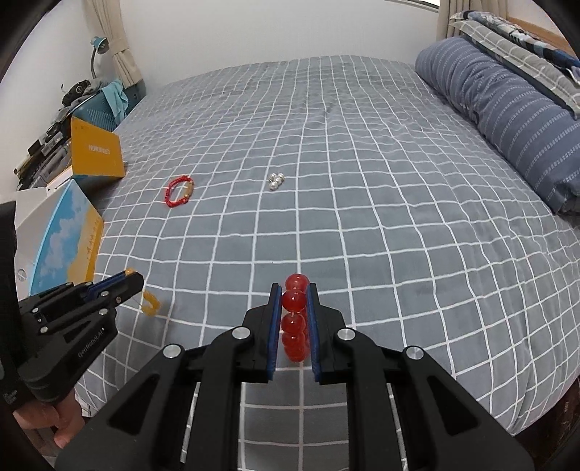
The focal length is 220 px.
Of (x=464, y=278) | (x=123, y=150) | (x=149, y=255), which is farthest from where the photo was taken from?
(x=123, y=150)

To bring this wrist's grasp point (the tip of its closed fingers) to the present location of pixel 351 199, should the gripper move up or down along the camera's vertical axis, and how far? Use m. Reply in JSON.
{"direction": "up", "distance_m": 0.084}

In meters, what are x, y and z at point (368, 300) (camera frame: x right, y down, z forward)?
(0.070, 0.063, 0.203)

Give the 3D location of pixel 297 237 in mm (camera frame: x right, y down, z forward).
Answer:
(1, 2, 253)

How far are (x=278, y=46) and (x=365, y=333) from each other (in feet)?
3.90

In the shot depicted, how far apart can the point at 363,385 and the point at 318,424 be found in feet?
0.46

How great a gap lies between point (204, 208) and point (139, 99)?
1.30m

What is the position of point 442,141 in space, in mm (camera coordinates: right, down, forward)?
(331, -214, 395)

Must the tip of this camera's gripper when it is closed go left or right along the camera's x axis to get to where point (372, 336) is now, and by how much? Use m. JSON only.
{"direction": "right", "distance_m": 0.069}

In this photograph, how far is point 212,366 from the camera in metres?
0.05

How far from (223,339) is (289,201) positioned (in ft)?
0.78

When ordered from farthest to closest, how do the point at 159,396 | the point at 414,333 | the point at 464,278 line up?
the point at 464,278 > the point at 414,333 > the point at 159,396

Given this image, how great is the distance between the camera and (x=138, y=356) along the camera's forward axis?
0.17m

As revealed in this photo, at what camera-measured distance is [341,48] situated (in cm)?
78.1

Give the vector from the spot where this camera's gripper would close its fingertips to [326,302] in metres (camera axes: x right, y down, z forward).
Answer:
(0.028, 0.028, 0.078)

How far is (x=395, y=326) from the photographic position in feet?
0.61

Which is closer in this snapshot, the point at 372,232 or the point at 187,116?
the point at 372,232

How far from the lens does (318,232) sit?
0.26 meters

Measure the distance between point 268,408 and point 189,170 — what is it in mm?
395

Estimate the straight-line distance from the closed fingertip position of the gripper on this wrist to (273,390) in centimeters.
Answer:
10.0

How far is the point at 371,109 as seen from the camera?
1.692 ft

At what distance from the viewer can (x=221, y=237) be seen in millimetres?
262

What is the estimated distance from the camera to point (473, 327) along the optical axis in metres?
0.16

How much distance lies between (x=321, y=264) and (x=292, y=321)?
4.76 inches

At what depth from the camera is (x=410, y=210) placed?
10.49 inches

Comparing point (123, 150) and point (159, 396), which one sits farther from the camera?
point (123, 150)
